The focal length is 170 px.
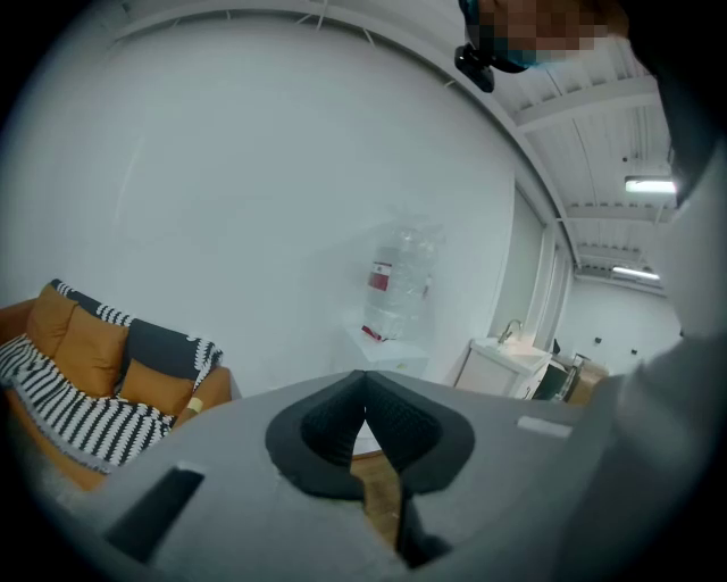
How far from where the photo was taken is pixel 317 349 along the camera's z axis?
798 millimetres

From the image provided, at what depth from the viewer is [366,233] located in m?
0.778

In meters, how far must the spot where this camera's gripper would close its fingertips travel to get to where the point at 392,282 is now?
0.516

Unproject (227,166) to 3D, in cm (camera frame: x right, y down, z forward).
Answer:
(-57.7, -51.6, 51.7)

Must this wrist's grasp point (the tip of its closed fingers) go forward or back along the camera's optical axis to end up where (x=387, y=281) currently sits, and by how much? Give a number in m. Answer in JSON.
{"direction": "forward", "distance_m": 0.504}

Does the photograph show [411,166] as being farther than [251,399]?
Yes

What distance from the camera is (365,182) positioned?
2.399ft

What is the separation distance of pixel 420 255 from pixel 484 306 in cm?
100.3

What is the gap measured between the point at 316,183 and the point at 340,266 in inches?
15.09

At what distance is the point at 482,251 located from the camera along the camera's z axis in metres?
1.098

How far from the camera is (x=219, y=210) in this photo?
0.548 m

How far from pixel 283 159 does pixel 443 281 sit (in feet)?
3.459

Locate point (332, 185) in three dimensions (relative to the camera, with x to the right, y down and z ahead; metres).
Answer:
(-0.142, -0.454, 0.686)

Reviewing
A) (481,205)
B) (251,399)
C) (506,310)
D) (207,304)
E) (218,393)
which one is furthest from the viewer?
(506,310)

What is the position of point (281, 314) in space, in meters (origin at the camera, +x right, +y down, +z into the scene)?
(-0.369, 0.114, 0.713)

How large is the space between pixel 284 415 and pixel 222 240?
79.6 cm

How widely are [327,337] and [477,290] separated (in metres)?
1.097

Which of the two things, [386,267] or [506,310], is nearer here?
[386,267]

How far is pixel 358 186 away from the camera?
0.724 meters

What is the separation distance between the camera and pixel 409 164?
78.8cm

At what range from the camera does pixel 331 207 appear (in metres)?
0.704

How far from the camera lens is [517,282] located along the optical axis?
1.714 metres

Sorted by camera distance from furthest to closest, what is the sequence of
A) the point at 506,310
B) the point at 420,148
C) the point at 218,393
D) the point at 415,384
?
the point at 506,310, the point at 420,148, the point at 218,393, the point at 415,384

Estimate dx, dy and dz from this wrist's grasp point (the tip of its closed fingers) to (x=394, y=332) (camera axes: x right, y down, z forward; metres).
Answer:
(0.113, 0.123, 0.560)

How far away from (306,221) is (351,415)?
734mm

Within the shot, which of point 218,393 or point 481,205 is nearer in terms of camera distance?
point 218,393

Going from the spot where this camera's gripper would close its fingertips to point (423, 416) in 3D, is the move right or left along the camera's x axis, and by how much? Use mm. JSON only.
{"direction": "right", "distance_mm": 18}
